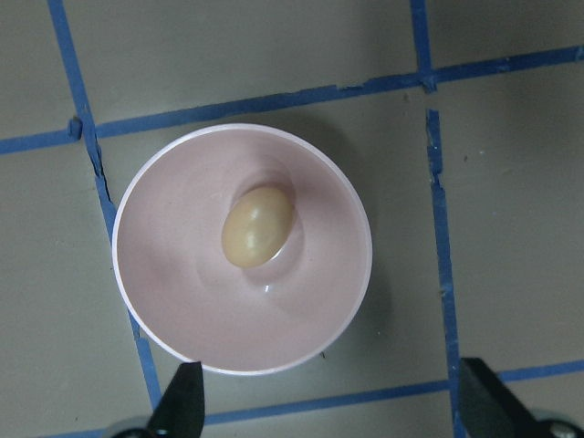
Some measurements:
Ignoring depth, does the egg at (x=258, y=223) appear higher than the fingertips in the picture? Yes.
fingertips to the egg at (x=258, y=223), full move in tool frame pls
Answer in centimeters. Move 3.7 cm to the left, 4.2 cm up and 12.1 cm forward.
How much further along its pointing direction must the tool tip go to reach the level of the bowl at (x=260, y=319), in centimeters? Estimated 13.4 cm.
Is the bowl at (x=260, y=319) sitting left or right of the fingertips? Left, I think.
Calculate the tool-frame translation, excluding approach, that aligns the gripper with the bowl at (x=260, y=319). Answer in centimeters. To line the gripper up with the bowl at (x=260, y=319) in its own frame, it should move 3.7 cm to the left and 2.7 cm down.
